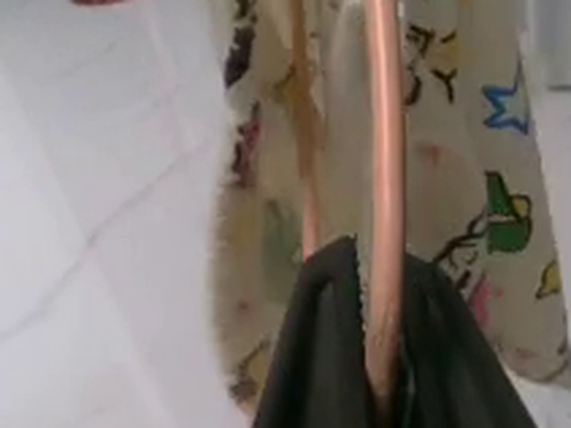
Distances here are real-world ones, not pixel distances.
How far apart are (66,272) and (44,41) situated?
4.054 feet

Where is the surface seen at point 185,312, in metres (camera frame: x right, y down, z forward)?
(-0.201, 0.201, 1.763)

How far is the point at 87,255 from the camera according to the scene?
2.00m

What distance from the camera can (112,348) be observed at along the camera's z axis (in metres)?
1.74

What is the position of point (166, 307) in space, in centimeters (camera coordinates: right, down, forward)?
(-24.3, 19.3, 178.9)

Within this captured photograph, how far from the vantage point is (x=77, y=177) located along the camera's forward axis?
2.26 metres

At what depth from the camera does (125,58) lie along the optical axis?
8.874 feet

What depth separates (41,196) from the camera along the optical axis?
88.30 inches

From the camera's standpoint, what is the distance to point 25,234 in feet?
7.00

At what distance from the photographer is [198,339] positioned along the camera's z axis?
66.82 inches

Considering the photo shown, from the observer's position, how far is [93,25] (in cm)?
293.9

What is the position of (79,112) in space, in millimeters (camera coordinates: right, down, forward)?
(-580, -282, 2516)

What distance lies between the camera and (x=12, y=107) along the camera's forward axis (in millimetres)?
2655
